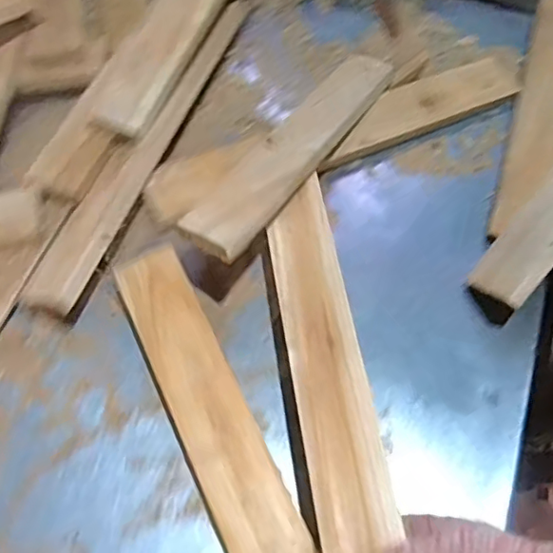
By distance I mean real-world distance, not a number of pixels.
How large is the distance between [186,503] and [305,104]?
0.479 meters

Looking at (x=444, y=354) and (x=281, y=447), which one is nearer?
(x=281, y=447)

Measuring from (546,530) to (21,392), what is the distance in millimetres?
1101

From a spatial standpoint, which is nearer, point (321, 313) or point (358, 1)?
point (321, 313)

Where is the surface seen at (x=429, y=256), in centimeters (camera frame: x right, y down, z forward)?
(17.6, -2.3, 66.5)

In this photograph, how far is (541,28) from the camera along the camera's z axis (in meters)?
0.877

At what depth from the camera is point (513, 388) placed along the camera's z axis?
1.939 ft

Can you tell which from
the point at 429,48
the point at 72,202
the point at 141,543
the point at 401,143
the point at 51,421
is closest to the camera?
the point at 141,543

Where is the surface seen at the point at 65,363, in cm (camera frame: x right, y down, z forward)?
(-21.8, 9.0, 59.8)

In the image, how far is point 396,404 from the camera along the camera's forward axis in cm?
59.9

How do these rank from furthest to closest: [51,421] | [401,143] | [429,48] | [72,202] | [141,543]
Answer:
[429,48] → [401,143] → [72,202] → [51,421] → [141,543]

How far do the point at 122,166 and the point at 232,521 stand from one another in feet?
1.299

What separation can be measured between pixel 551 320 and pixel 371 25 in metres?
0.508

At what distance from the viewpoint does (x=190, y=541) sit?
20.39 inches

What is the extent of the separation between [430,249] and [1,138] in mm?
529

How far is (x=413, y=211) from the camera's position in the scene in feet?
2.290

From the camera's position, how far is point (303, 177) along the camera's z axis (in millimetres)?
644

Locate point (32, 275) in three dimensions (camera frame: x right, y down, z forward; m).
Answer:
(-0.259, -0.002, 0.616)

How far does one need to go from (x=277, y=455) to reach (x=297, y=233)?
0.742 feet

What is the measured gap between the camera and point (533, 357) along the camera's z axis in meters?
0.609

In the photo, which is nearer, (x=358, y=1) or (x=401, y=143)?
(x=401, y=143)

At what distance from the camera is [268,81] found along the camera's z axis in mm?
831

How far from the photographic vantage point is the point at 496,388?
594mm
